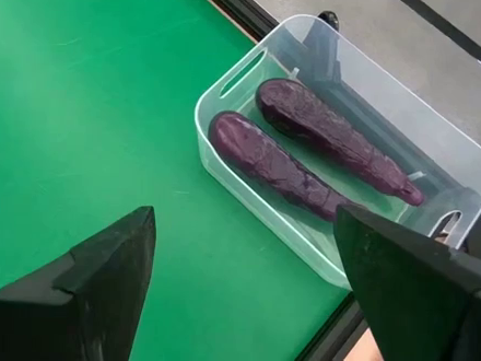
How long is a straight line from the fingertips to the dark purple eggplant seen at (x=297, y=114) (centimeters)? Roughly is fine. 21 cm
